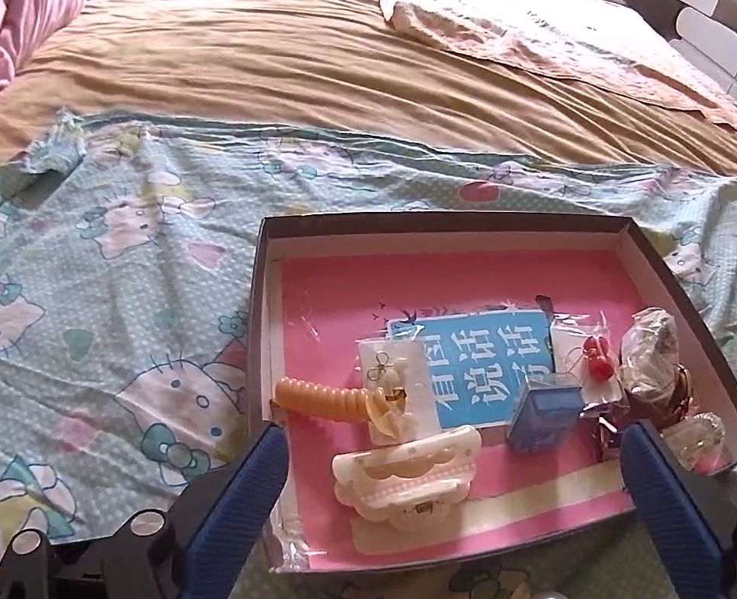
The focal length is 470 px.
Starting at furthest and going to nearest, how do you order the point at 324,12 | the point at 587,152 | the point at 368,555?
1. the point at 324,12
2. the point at 587,152
3. the point at 368,555

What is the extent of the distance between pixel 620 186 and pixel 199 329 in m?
0.43

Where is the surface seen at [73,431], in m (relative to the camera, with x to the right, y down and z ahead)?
(-0.184, 0.077, 0.240)

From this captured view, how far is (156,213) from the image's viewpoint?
0.37m

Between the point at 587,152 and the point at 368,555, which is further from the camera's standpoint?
the point at 587,152

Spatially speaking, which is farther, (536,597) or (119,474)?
(119,474)

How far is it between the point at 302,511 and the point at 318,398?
6.1 cm

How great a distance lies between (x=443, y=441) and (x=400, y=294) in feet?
0.41

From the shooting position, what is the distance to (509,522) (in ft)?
0.73

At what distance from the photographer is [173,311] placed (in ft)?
0.99

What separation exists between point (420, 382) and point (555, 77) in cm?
61.1

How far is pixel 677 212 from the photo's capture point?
1.396 feet

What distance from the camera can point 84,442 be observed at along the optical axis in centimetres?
23.5

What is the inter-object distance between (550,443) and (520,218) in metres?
0.18

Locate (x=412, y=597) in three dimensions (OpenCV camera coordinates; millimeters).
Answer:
(16, 142, 194)

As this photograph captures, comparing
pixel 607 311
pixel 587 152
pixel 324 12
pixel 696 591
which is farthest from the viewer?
pixel 324 12

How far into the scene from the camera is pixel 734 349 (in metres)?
0.30

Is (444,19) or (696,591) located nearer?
(696,591)

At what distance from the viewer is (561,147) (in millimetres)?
500

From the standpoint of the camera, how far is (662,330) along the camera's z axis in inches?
10.44

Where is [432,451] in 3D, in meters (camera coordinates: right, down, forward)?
(0.030, 0.075, 0.223)

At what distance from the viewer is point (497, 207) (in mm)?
392

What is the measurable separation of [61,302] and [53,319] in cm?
1.6
